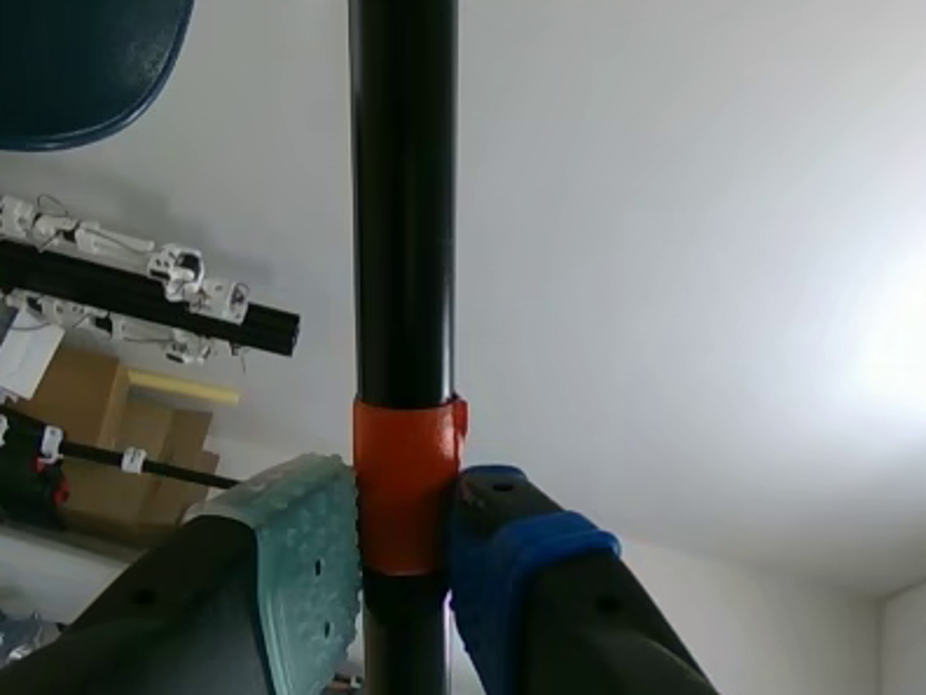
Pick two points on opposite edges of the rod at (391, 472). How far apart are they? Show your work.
Real span ≈ 1.2 cm
Edge pixels: (356, 472), (457, 472)
Span in the image = 457 - 356 = 101 px
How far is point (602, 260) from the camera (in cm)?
163.2
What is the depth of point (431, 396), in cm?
10.3
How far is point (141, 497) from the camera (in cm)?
230.1
